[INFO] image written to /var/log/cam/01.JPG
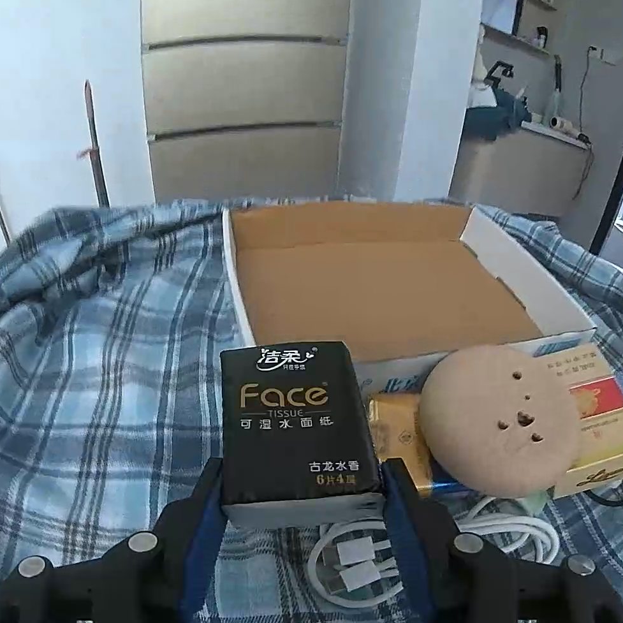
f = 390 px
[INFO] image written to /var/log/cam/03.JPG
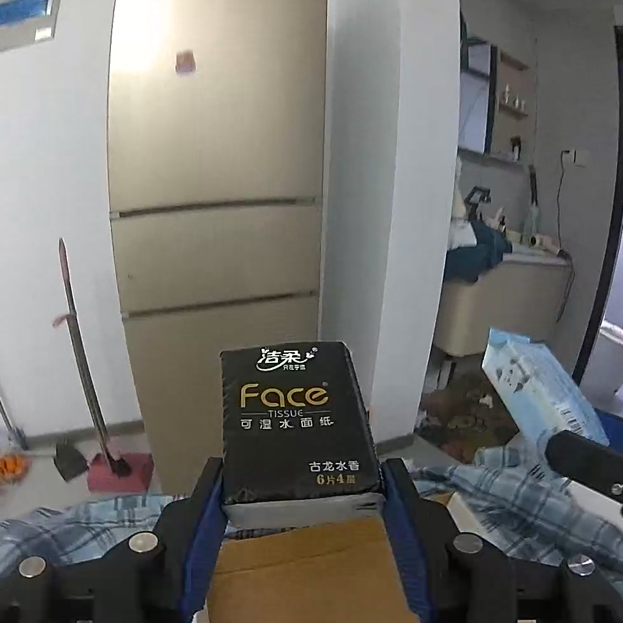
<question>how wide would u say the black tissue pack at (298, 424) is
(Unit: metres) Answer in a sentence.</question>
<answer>The real width of the black tissue pack at (298, 424) is roughly 0.046 metres.</answer>
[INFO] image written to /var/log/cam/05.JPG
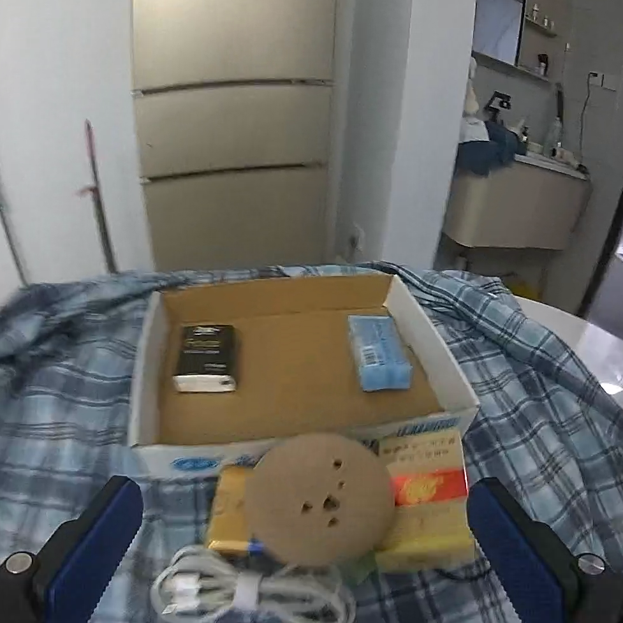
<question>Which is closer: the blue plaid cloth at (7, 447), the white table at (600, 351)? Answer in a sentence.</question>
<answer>Looking at the blue plaid cloth at (7, 447) and the white table at (600, 351), what sits nearer the lens is the blue plaid cloth.</answer>
